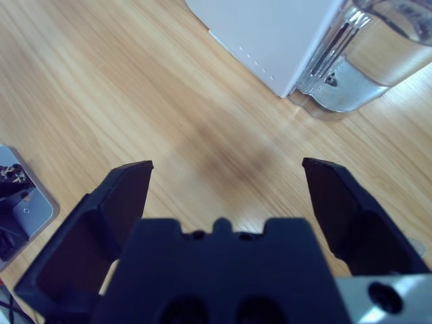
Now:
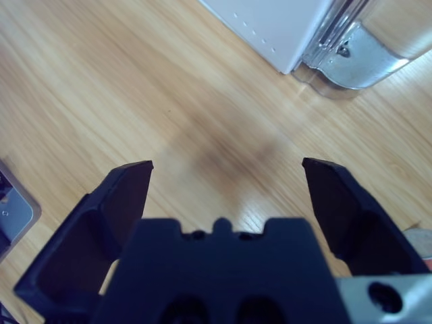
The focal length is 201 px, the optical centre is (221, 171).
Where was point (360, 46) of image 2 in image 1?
[345, 77]
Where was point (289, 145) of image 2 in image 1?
[284, 158]
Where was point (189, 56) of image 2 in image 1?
[200, 79]
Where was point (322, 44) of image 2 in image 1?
[313, 74]
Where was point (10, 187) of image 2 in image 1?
[33, 187]
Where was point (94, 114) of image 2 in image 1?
[115, 125]
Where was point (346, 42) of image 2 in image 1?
[333, 73]
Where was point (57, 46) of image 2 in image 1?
[85, 66]
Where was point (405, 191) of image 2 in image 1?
[389, 202]
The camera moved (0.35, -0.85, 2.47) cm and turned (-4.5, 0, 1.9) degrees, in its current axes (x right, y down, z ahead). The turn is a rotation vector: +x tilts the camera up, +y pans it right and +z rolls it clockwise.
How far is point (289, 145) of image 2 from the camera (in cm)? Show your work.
Same point in image 1: (284, 158)
Lens distortion: small
Corrected for the turn = (284, 158) rotated by (4.5, 0, -1.9) degrees = (284, 140)
Parallax in x = 284 - 289 = -5 px, too small to triangulate
Depth by eye ≈ 19.8 cm
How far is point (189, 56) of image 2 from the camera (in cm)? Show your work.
Same point in image 1: (200, 79)
Lens distortion: small
Corrected for the turn = (200, 79) rotated by (4.5, 0, -1.9) degrees = (196, 60)
Parallax in x = 196 - 189 = 7 px, too small to triangulate
Depth by eye ≈ 20.4 cm
